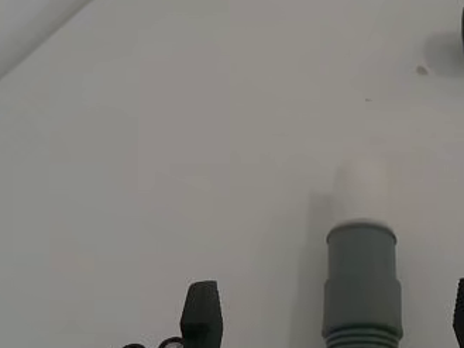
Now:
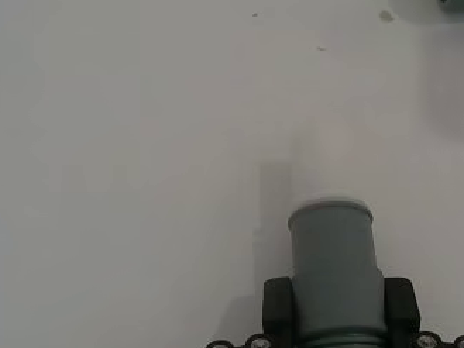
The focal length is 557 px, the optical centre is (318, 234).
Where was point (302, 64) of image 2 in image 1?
[351, 113]
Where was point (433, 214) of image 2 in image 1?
out of view
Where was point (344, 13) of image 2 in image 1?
[385, 70]
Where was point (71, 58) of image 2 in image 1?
[160, 115]
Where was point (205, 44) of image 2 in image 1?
[269, 100]
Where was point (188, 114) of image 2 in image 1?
[257, 157]
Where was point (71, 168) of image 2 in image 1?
[163, 203]
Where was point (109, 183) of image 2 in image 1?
[194, 215]
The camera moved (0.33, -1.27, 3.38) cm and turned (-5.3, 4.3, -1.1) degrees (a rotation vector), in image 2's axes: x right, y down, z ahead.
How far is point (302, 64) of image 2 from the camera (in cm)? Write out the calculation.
In image 1: (351, 113)
Lens distortion: small
With the camera's turn undone = (351, 113) rotated by (5.3, -4.3, 1.1) degrees = (312, 58)
Parallax in x = 312 − 302 = 10 px
Pixels from centre = 312 − 318 = -6 px
Depth = (focal length × move right − pixels from centre × move ahead) / parallax = (557 × 0.33 − (-6) × 3.38) / 10 = (183.81 − (-20.28)) / 10 = 204.09 / 10 = 20.4 cm
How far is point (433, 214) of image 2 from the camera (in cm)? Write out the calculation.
In image 1: out of view, so can't triangulate
Depth by eye ≈ 18.2 cm
